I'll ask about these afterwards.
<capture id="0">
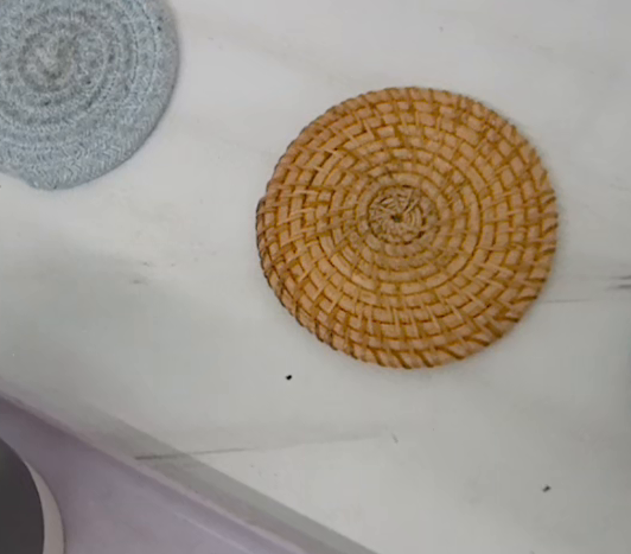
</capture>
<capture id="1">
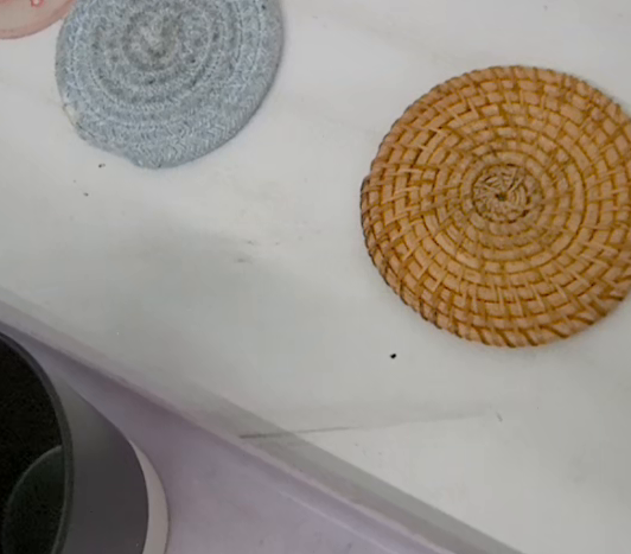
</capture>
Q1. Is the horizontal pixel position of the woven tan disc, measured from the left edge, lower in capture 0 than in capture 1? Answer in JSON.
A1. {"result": "yes"}

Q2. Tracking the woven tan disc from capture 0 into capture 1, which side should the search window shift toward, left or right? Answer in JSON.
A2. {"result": "right"}

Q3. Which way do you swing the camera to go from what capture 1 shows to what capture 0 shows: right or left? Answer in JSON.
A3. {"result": "right"}

